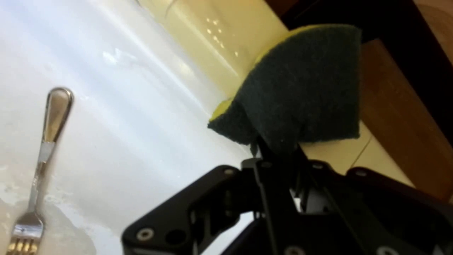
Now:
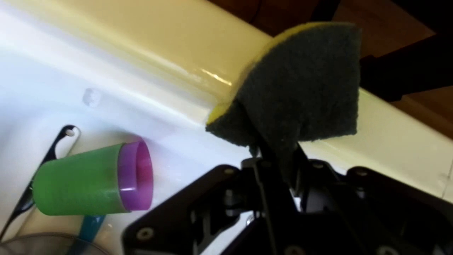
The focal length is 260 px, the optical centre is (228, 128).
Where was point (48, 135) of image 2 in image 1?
out of view
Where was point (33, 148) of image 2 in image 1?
out of view
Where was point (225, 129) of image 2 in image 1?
moved
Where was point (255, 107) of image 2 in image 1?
moved
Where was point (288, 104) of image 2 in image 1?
moved
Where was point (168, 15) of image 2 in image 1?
out of view
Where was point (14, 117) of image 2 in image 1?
out of view
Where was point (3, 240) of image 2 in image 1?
out of view
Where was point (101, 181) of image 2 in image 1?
out of view
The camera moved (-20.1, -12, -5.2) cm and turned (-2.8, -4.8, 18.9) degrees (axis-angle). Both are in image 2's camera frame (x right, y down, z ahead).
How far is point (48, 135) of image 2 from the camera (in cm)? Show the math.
Same point in image 1: out of view, so can't triangulate
Estimated depth ≈ 29.7 cm
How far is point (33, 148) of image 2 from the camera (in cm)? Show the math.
Same point in image 1: out of view, so can't triangulate
Estimated depth ≈ 29.2 cm
